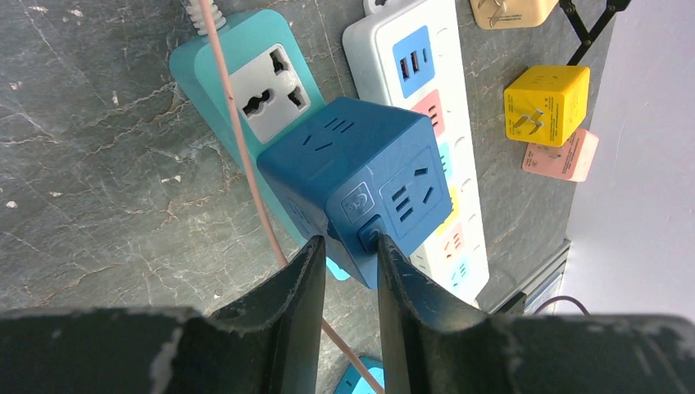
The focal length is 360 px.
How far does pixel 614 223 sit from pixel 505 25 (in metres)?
0.528

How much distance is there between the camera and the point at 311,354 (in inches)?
3.86

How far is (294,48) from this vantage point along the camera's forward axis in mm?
163

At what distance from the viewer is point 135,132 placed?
156 millimetres

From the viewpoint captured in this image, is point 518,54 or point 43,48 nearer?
point 43,48

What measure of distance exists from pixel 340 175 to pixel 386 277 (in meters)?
0.046

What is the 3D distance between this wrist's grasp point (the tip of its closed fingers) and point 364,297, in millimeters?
166

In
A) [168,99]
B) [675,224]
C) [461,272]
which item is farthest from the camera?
[675,224]

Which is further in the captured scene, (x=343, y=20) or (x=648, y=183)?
(x=648, y=183)

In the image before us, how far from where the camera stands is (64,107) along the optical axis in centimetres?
13.8

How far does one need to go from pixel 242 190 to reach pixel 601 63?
58.9cm

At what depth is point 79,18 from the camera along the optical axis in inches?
5.25

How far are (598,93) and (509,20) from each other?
1.443 feet

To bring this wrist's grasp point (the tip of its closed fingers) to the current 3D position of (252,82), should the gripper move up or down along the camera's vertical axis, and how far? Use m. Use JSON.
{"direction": "up", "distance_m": 0.069}

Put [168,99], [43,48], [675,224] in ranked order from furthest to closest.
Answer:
[675,224], [168,99], [43,48]

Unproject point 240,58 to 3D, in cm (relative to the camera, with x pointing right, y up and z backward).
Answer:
(-4.7, 5.8, -14.8)

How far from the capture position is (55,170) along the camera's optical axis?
0.141 meters

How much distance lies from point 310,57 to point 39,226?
0.151 metres

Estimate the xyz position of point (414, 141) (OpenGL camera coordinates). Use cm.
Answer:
(2.5, 2.3, -14.2)

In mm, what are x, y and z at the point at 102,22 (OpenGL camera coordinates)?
(-99, 69, -138)

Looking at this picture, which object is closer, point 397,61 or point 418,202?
point 418,202

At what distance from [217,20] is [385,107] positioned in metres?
0.080

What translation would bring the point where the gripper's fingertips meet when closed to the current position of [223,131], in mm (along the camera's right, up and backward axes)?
(-58, 49, -15)

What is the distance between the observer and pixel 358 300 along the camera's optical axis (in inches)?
11.69

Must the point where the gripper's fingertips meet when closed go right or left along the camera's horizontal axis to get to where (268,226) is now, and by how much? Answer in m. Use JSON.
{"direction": "left", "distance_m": 0.045}

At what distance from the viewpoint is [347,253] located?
0.138 metres

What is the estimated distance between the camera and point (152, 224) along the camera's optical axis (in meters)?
0.171
